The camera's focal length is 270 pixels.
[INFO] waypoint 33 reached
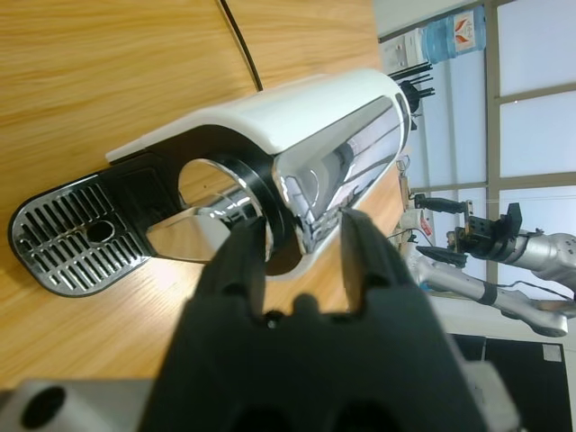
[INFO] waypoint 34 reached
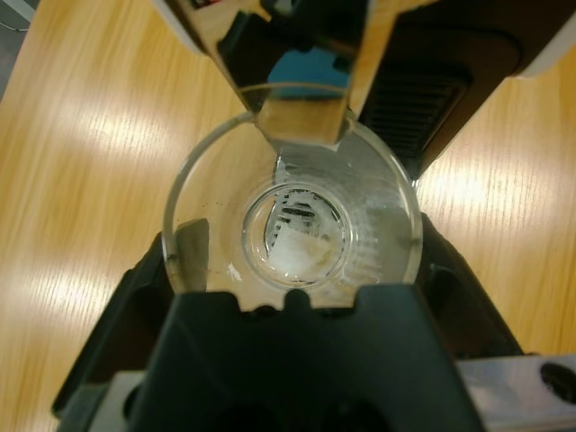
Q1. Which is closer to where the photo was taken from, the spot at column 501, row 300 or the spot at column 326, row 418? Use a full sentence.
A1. For the spot at column 501, row 300 versus the spot at column 326, row 418, closer to the camera is the spot at column 326, row 418.

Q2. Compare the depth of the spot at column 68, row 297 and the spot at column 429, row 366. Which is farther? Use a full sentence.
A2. Between the spot at column 68, row 297 and the spot at column 429, row 366, the object deeper in the scene is the spot at column 68, row 297.

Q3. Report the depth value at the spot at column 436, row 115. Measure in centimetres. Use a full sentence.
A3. The depth of the spot at column 436, row 115 is 9.0 cm.

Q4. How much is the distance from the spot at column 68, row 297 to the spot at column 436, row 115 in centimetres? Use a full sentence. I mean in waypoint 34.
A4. The estimated distance from the spot at column 436, row 115 to the spot at column 68, row 297 is 28.4 cm.

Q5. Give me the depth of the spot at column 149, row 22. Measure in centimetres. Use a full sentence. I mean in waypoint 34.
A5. The camera is separated from the spot at column 149, row 22 by 23.5 cm.

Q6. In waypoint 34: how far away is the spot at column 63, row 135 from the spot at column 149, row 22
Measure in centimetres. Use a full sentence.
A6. The spot at column 149, row 22 and the spot at column 63, row 135 sit about 12.9 cm from each other.

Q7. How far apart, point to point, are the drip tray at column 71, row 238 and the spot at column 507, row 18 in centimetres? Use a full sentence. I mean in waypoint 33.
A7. Going straight from the drip tray at column 71, row 238 to the spot at column 507, row 18 covers 268.9 cm.

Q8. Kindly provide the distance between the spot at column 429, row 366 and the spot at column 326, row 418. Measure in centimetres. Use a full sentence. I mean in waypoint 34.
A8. Measured in 3D, the distance from the spot at column 429, row 366 to the spot at column 326, row 418 is 1.9 cm.

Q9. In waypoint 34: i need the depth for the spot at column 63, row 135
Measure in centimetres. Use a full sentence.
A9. The estimated depth of the spot at column 63, row 135 from the camera is 24.0 cm.

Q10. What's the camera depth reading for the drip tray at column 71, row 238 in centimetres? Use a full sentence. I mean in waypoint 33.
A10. Measured from the camera, the drip tray at column 71, row 238 is 20.4 cm away.

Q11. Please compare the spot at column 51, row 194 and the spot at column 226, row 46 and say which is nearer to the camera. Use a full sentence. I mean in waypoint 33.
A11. Between the spot at column 51, row 194 and the spot at column 226, row 46, the lens is nearest to the spot at column 51, row 194.

